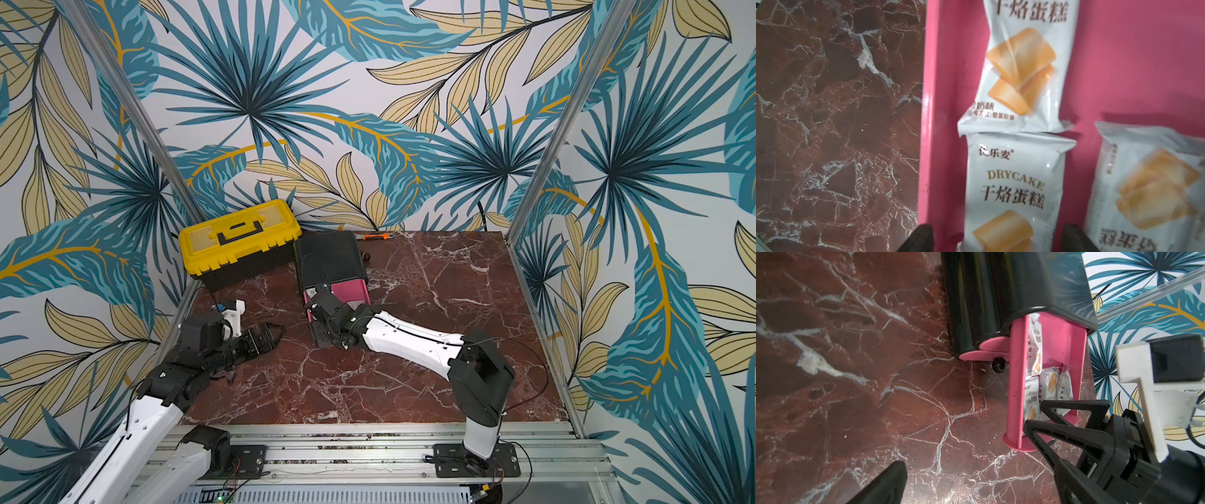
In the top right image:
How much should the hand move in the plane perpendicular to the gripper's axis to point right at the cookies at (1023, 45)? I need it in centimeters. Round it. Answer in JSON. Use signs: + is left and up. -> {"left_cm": -1, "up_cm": 7}
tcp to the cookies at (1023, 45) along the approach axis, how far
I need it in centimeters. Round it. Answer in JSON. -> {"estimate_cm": 3}
